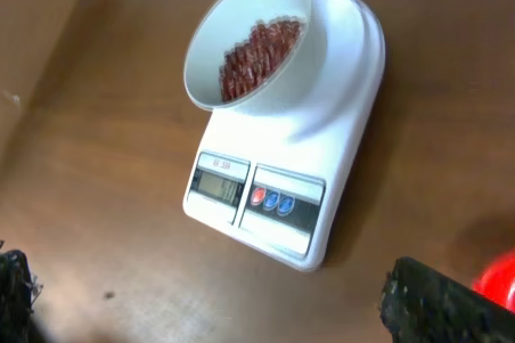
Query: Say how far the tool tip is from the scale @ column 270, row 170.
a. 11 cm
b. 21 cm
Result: b
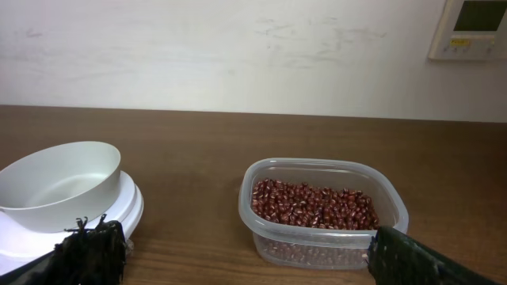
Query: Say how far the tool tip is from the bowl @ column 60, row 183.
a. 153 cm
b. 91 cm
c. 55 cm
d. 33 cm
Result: d
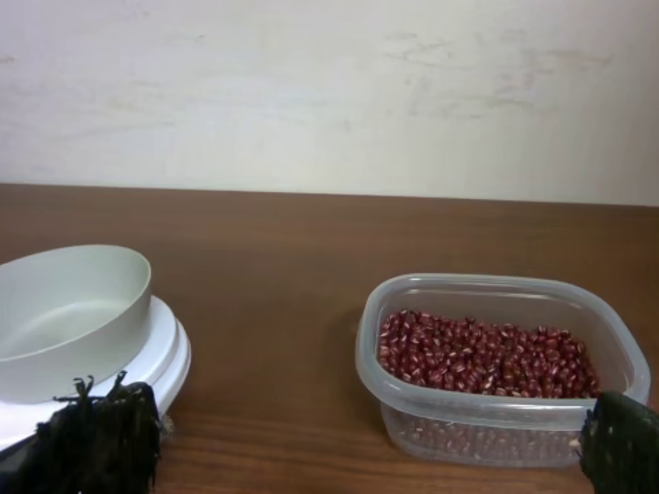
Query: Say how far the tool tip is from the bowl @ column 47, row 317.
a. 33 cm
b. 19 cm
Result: a
